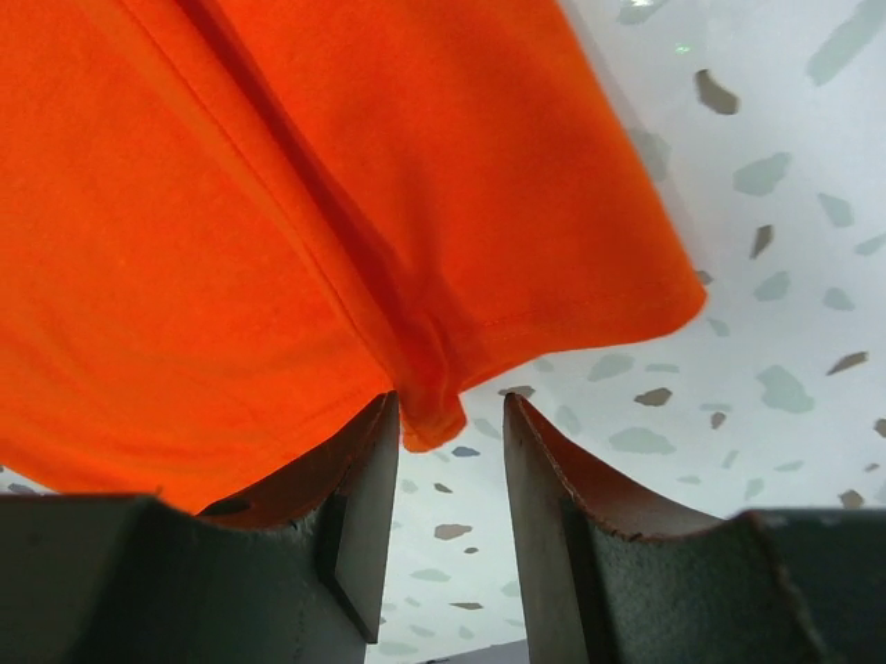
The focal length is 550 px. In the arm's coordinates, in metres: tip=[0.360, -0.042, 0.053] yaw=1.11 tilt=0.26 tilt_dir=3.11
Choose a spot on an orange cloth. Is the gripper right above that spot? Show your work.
Orange cloth: at (284, 210)
Going straight down, the gripper lands at: (462, 325)
Error right in the picture ≈ -0.052 m
Error up in the picture ≈ 0.039 m
Picture right, in the arm's axes = (cos(yaw), sin(yaw)) = (cos(1.11), sin(1.11)) = (0.445, 0.896)
Picture up, in the arm's axes = (-sin(yaw), cos(yaw)) = (-0.896, 0.445)
Move = error right × picture right + error up × picture up = -0.052 × (0.445, 0.896) + 0.039 × (-0.896, 0.445) = (-0.058, -0.029) m
Goal = tip + move = (0.360, -0.042) + (-0.058, -0.029) = (0.302, -0.071) m
Distance to move = √((-0.058)² + (-0.029)²) = 0.065 m
Lined up (within 0.02 m)? 0.065 ≥ 0.02, so no
